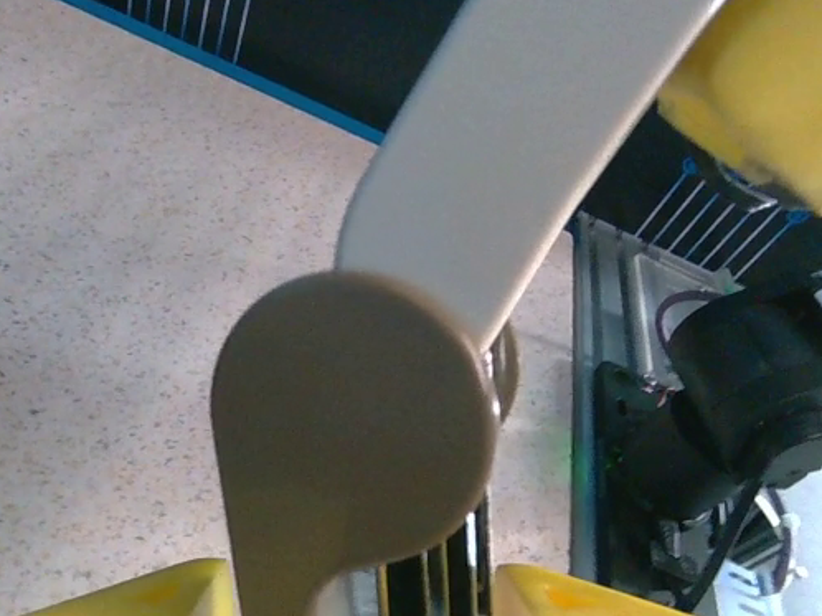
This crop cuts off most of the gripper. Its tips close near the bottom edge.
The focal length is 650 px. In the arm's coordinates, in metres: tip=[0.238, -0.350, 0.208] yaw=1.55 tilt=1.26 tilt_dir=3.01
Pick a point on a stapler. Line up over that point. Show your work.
Stapler: at (352, 412)
Spot straight below the gripper: (360, 597)
Error right in the picture ≈ -0.016 m
Error up in the picture ≈ -0.005 m, ignoring height (the point only appears above the landing spot because of the viewpoint)
Picture right, in the arm's axes = (cos(yaw), sin(yaw)) = (cos(1.55), sin(1.55)) = (0.021, 1.000)
Picture up, in the arm's axes = (-sin(yaw), cos(yaw)) = (-1.000, 0.021)
Move = error right × picture right + error up × picture up = -0.016 × (0.021, 1.000) + (-0.005) × (-1.000, 0.021) = (0.005, -0.016) m
Target = tip + move = (0.238, -0.350) + (0.005, -0.016) = (0.243, -0.366) m
Length of the move = √(0.005² + (-0.016)²) = 0.017 m
Lined up before the move (within 0.02 m)? 0.017 < 0.02, so yes
